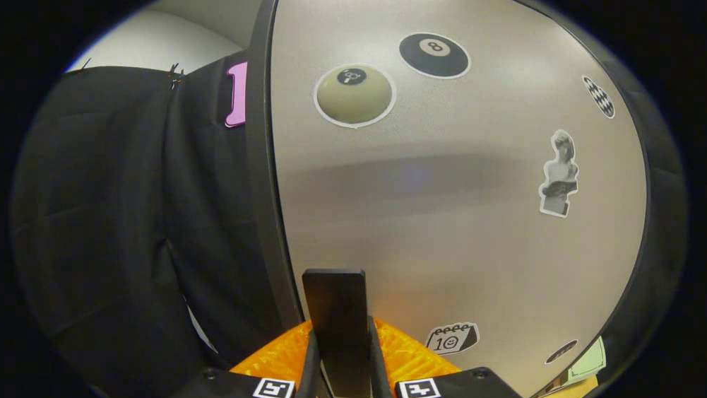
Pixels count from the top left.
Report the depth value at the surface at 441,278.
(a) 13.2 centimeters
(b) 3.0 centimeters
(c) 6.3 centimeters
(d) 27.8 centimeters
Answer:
(a)
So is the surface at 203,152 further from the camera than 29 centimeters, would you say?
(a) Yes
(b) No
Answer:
(a)
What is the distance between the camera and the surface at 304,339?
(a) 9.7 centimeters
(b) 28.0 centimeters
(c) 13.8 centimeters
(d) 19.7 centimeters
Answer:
(a)
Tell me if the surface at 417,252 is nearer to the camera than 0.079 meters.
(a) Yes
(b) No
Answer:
(b)
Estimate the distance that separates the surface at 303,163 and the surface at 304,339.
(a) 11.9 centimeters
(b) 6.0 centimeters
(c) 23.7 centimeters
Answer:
(a)
